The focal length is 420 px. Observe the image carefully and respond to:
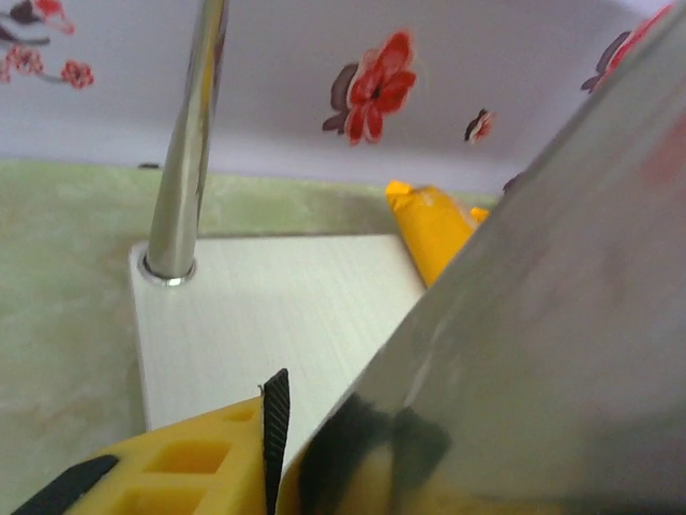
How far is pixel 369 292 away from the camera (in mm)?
287

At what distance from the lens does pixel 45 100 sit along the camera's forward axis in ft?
1.05

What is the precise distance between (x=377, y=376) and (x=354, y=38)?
1.225 ft

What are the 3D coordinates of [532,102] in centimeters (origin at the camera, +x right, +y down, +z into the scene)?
(22.9, -18.7, 50.6)

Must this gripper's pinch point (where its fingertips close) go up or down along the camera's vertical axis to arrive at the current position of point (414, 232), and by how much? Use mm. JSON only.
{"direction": "up", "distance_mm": 49}

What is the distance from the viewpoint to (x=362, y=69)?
0.40 meters

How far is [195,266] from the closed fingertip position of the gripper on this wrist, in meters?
0.18

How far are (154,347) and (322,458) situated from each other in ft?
0.53

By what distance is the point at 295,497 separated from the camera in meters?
0.08

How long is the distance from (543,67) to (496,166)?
0.14m

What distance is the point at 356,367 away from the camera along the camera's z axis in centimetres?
24.1

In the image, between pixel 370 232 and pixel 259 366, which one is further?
pixel 370 232

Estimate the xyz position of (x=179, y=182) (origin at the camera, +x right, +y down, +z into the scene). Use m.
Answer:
(-0.076, -0.035, 0.196)

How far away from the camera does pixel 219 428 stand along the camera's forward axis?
7.3 cm

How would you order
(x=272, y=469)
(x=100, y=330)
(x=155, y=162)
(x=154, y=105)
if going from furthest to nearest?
(x=155, y=162) → (x=154, y=105) → (x=100, y=330) → (x=272, y=469)

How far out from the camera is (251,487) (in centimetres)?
6.9

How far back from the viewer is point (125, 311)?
284 mm

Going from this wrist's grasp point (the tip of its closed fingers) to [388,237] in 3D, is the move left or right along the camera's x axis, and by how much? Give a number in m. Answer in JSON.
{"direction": "right", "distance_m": 0.035}

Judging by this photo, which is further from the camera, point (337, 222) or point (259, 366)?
point (337, 222)

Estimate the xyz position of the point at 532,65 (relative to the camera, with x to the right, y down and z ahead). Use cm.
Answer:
(21.0, -21.2, 46.5)

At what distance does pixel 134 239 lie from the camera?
0.33 m

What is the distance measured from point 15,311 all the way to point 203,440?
260 millimetres

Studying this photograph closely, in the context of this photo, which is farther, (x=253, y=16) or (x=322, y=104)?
(x=322, y=104)

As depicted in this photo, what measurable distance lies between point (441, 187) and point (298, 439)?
1.396 feet

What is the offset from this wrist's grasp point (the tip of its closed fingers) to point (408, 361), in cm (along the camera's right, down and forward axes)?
(0.8, -1.5, -3.6)

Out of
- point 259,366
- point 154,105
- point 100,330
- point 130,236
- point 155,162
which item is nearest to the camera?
point 259,366

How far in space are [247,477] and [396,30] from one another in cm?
40.0
